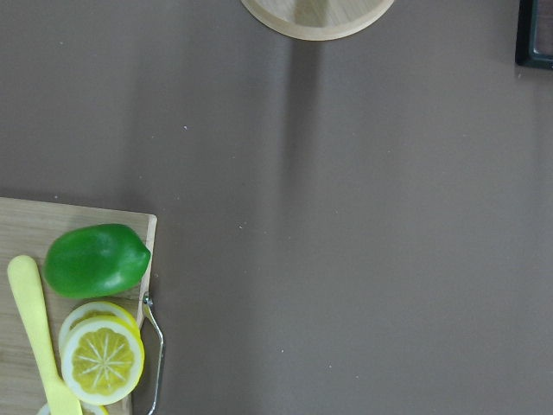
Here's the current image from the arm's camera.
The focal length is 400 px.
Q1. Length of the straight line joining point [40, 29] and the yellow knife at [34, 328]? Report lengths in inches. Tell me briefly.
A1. The Euclidean distance from point [40, 29] to the yellow knife at [34, 328] measures 9.4 inches.

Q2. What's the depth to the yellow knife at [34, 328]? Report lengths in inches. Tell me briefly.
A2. In camera coordinates, the yellow knife at [34, 328] has a depth of 11.5 inches.

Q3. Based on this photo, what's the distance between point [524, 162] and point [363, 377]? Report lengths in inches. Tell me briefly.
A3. The distance from point [524, 162] to point [363, 377] is 8.5 inches.

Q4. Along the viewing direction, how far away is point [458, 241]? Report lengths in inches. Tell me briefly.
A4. In this image, the depth of point [458, 241] is roughly 12.6 inches.

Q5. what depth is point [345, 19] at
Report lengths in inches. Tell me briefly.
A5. Point [345, 19] appears at a camera distance of 12.5 inches.

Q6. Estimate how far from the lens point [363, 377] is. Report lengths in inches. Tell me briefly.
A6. Point [363, 377] lies at roughly 12.3 inches from the camera.

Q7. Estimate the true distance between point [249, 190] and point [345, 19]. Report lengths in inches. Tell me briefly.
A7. Going straight from point [249, 190] to point [345, 19] covers 6.1 inches.

